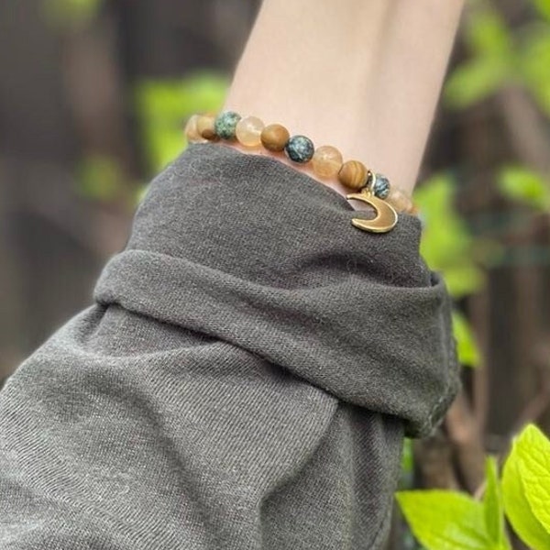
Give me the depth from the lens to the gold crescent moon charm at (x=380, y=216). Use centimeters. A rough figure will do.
Estimated at 44 centimeters.
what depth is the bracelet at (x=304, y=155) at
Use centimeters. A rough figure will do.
45 centimeters.
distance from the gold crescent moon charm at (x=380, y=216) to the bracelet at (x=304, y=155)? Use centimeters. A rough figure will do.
3 centimeters
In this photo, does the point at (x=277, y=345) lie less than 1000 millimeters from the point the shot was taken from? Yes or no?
Yes
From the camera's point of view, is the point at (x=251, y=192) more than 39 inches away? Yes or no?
No
